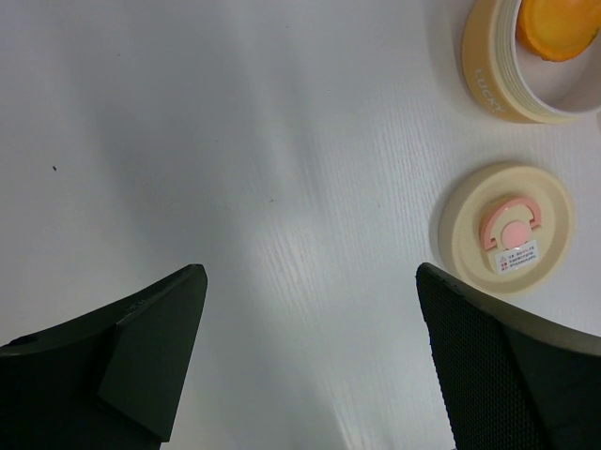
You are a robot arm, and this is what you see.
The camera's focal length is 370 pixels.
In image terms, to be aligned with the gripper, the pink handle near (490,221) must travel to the left.
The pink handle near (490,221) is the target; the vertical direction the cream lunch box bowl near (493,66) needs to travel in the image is down.
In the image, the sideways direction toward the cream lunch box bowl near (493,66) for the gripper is right.
